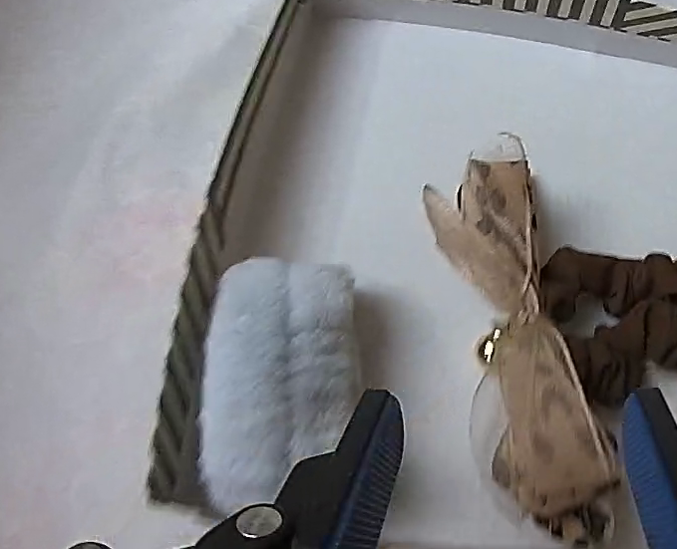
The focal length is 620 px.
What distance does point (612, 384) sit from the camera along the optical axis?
0.179 metres

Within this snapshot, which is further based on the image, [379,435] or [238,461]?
[238,461]

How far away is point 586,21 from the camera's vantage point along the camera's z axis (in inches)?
9.53

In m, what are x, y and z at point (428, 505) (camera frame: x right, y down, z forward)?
(0.026, 0.076, 0.191)

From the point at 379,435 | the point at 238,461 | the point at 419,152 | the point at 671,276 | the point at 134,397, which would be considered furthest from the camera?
the point at 419,152

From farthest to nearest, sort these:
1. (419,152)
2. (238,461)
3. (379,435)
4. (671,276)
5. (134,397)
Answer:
(419,152) > (134,397) > (671,276) > (238,461) > (379,435)

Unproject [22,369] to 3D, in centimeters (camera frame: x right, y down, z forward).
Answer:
(-13.1, 3.8, 22.5)

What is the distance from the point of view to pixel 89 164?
0.257m

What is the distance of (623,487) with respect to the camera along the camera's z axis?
0.183 meters

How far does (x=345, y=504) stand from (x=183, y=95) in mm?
223

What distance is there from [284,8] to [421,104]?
0.072 meters

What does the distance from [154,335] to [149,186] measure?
0.209ft

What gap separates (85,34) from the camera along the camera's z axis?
0.287m

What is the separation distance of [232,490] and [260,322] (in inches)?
1.93

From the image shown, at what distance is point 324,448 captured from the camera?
168 millimetres

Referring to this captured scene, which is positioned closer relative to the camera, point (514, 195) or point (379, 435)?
point (379, 435)

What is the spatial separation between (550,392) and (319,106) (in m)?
0.154

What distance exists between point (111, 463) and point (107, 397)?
2.4 centimetres

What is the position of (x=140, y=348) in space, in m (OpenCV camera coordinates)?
(-0.076, 0.027, 0.224)

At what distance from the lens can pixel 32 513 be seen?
20.3cm

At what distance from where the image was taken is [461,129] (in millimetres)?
246

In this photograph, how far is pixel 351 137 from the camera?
0.813 ft

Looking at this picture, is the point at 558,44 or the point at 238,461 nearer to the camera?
the point at 238,461
